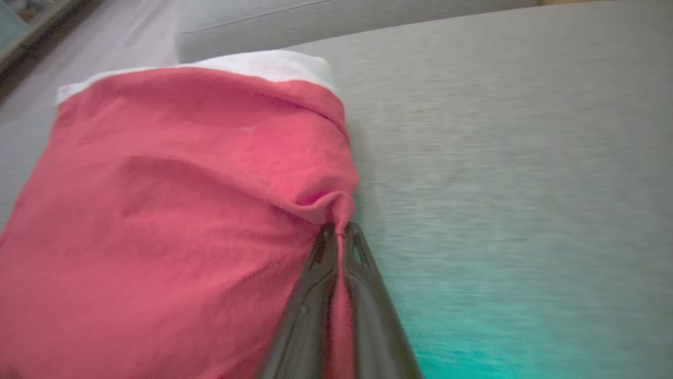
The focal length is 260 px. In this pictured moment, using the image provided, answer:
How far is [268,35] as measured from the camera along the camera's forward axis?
372 mm

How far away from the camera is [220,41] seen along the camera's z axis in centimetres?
38.9

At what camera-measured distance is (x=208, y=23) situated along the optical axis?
15.48 inches

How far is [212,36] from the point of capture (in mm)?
389

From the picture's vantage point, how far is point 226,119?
13.8 centimetres

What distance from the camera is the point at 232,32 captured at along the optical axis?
381 millimetres

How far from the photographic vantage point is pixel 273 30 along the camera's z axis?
1.209 feet
